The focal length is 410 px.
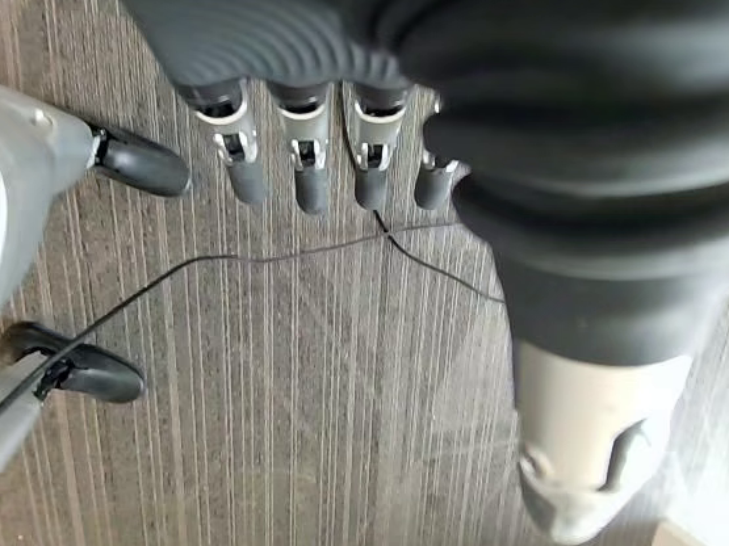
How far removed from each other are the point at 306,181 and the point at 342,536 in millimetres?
839

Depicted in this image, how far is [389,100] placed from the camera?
0.456 feet

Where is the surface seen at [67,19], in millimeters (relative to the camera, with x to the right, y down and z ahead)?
(-370, -317, 524)

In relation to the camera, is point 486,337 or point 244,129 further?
point 486,337

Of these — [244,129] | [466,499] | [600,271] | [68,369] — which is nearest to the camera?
[600,271]

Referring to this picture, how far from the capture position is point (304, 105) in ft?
0.456

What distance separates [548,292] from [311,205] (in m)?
0.129

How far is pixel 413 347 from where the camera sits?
740 mm

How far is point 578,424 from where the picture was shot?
0.077 metres

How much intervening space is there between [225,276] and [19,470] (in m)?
0.464

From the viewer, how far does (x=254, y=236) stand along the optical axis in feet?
2.097

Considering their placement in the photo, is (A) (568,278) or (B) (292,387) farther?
(B) (292,387)

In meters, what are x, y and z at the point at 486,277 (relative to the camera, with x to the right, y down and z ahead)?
(0.214, 0.008, 0.719)

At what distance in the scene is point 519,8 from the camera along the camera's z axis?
0.051 m

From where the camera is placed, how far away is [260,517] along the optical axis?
0.755 meters

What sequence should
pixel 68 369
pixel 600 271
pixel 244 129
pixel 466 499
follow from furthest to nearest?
pixel 466 499 > pixel 68 369 > pixel 244 129 > pixel 600 271

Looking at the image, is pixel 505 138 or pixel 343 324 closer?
pixel 505 138

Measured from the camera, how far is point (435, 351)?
751mm

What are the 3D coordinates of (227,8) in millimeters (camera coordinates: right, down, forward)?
(-24, -47, 74)

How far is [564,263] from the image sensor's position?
0.063 m

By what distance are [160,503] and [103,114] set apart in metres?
0.638

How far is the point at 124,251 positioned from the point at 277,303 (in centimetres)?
23.3
